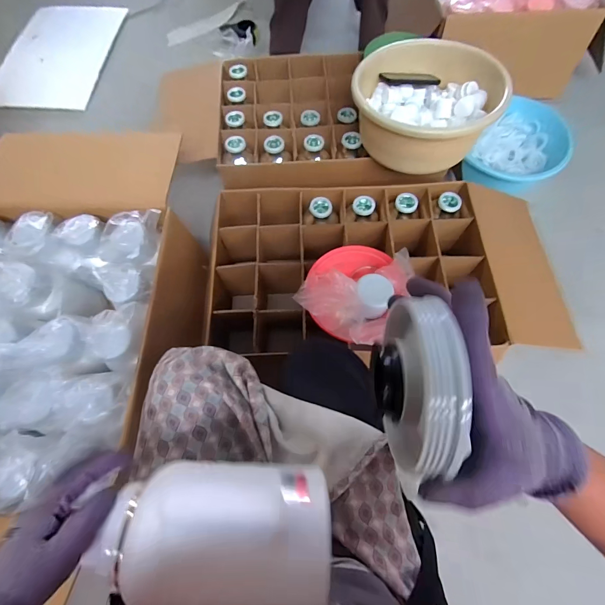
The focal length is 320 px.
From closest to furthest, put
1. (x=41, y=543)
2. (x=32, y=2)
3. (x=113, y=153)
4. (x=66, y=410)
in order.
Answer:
1. (x=41, y=543)
2. (x=66, y=410)
3. (x=113, y=153)
4. (x=32, y=2)

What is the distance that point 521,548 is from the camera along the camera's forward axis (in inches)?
29.00

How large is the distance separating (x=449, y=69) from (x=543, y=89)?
646mm

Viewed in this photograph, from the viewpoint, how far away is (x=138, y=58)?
140.7 cm

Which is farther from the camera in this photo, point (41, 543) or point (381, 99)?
point (381, 99)

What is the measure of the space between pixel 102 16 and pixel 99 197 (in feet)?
3.255

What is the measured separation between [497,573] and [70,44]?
235.9cm

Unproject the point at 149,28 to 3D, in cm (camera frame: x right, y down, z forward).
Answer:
(-69.7, -124.9, 146.7)

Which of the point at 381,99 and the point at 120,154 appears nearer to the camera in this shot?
the point at 381,99

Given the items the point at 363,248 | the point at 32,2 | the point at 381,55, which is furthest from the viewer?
the point at 32,2

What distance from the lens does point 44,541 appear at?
0.854 ft

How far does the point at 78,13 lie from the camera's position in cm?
137.3

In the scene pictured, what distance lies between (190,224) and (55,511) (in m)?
0.951

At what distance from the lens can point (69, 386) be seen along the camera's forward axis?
635 millimetres

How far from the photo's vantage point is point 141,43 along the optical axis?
1.429 m

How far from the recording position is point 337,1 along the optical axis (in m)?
1.384

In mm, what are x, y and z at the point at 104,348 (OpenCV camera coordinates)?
(-418, 97, 679)

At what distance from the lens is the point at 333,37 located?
1461 mm

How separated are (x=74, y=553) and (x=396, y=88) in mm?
1077

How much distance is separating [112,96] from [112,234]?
41.27 inches

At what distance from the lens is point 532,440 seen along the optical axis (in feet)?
0.690

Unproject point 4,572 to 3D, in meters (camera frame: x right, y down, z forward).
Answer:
(-0.224, 0.204, 0.242)

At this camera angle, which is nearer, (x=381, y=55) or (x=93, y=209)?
(x=381, y=55)
